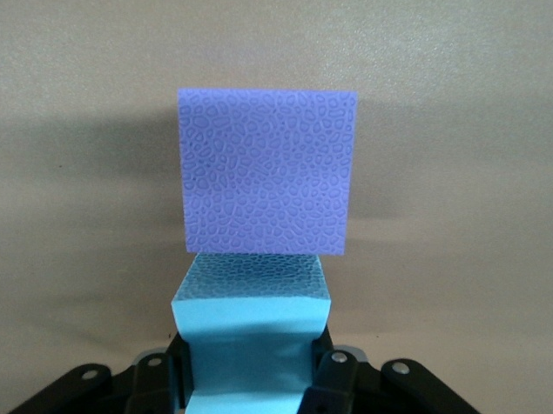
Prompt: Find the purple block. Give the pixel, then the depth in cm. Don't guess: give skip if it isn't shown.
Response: 265,172, 12 cm

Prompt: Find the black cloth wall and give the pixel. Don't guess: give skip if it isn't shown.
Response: skip

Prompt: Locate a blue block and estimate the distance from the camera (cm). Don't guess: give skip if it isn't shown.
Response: 252,303, 12 cm

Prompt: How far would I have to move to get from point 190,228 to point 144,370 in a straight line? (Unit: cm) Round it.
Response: Approximately 5 cm.

